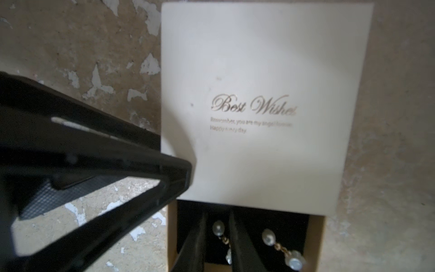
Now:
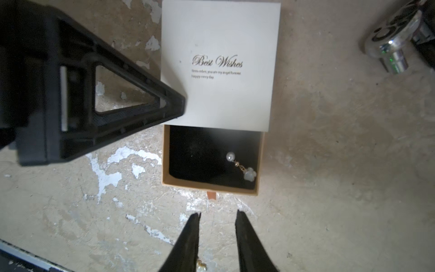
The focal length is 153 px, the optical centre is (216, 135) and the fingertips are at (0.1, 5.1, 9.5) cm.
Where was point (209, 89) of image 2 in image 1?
[238, 149]
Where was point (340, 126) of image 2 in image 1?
[429, 182]
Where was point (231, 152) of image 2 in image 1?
[270, 232]
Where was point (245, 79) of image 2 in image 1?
[300, 135]
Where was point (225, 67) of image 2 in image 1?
[266, 115]
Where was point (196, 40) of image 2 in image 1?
[219, 70]
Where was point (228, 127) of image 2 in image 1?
[265, 207]
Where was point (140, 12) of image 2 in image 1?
[132, 20]
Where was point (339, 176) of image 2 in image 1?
[422, 251]
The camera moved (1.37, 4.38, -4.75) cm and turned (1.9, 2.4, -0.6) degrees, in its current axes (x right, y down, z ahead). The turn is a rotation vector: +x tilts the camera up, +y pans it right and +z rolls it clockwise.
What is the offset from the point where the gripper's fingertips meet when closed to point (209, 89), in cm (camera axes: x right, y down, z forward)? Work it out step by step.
In image 1: (238, 149)
Lens distortion: small
Corrected for the turn = (238, 149) rotated by (-1.9, -2.4, 0.6) degrees = (231, 154)
Shift in y = 154 - 89 = 65 px
Pixels from centre = 154 - 135 = 19 px
Depth = (focal length × move down - pixels from centre × move ahead) / shift = (153 × 4.38 - 19 × (-4.75)) / 65 = (670.14 - (-90.25)) / 65 = 760.39 / 65 = 11.7 cm
Right of the camera ≈ -0.5 cm
Down from the camera ≈ -3.3 cm
Offset = (right, down, depth) - fingertips = (-0.5, -3.3, 11.7) - (0.1, 5.1, 9.5) = (-0.6, -8.4, 2.2) cm
Between the fingers? no
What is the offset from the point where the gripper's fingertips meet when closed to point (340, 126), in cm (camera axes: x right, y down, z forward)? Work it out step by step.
In image 1: (429, 182)
Lens distortion: small
Corrected for the turn = (429, 182) rotated by (-1.9, -2.4, 0.6) degrees = (413, 187)
Shift in x = 413 - 340 = 73 px
Pixels from centre = 413 - 216 = 197 px
Depth = (focal length × move right - pixels from centre × move ahead) / shift = (153 × 1.37 - 197 × (-4.75)) / 73 = (209.61 - (-935.75)) / 73 = 1145.36 / 73 = 15.7 cm
Right of the camera = (x - centre x) × depth / focal length = (340 - 216) × 15.7 / 153 = 12.7 cm
Down from the camera = (y - centre y) × depth / focal length = (126 - 135) × 15.7 / 153 = -0.9 cm
Offset = (right, down, depth) - fingertips = (12.7, -0.9, 15.7) - (0.1, 5.1, 9.5) = (12.6, -6.0, 6.2) cm
Between the fingers? no
